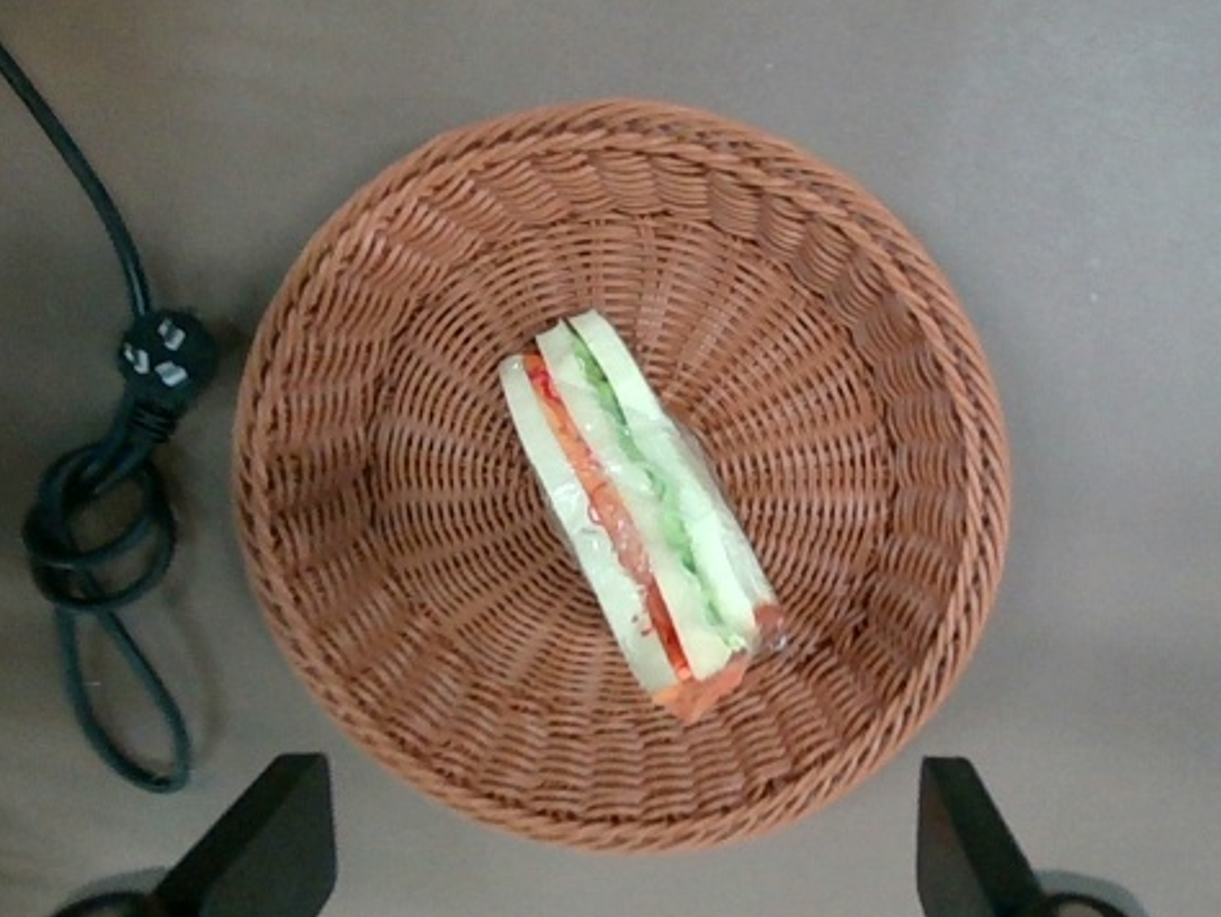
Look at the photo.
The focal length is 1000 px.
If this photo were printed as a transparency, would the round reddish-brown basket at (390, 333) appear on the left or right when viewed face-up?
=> left
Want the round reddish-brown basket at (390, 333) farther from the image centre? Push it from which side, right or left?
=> right
